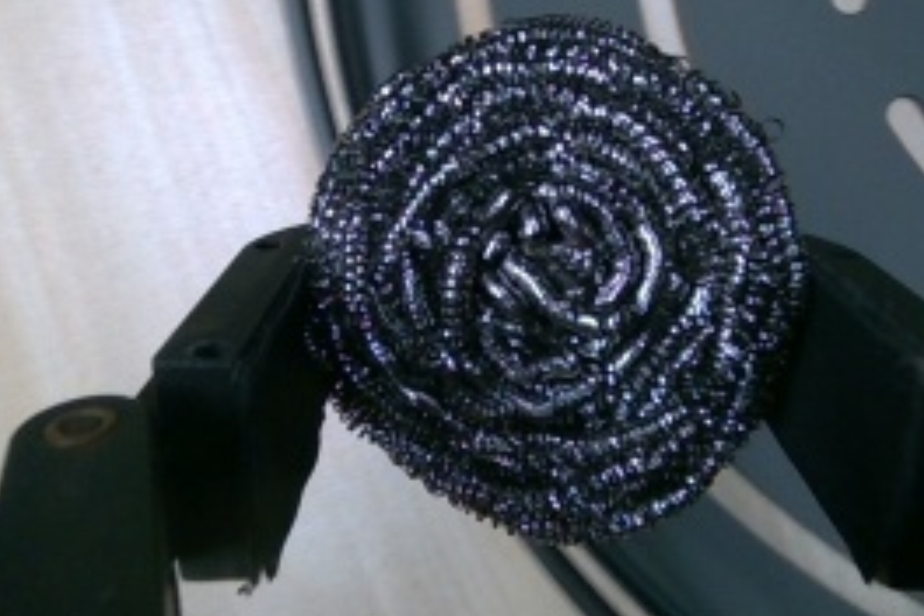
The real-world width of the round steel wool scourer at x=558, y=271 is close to 4.8 cm.
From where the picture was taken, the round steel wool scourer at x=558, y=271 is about 6.9 cm away.
